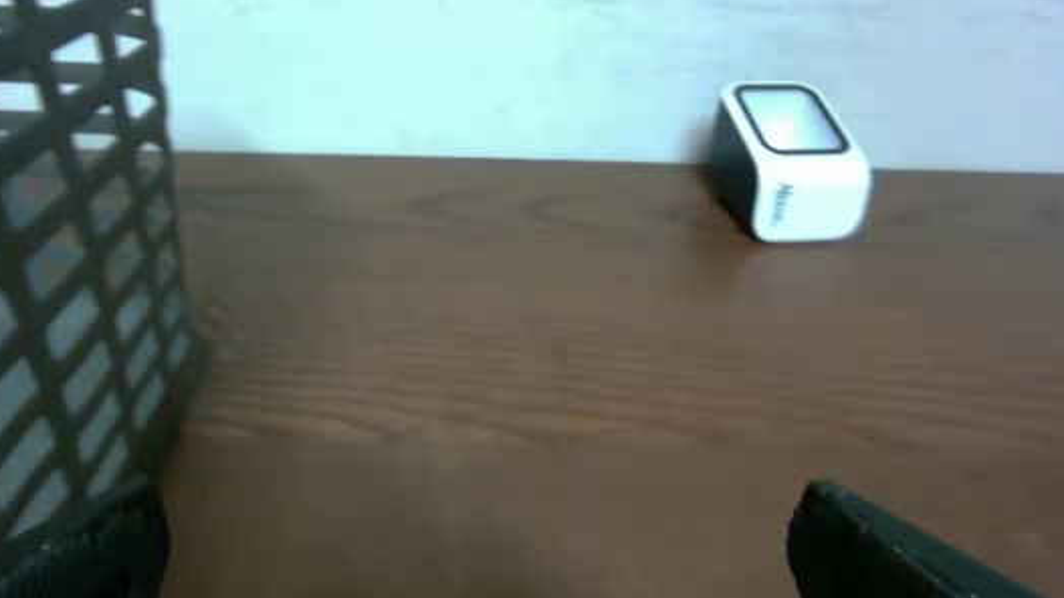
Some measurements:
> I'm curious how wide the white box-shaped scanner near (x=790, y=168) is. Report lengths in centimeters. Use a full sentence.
The physical width of the white box-shaped scanner near (x=790, y=168) comes out to 11.7 centimeters.
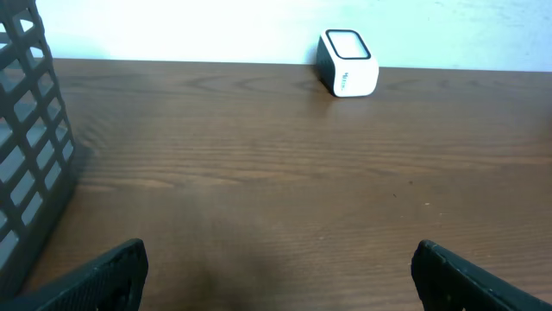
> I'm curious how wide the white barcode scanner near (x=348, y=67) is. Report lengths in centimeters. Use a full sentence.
The physical width of the white barcode scanner near (x=348, y=67) comes out to 11.9 centimeters.
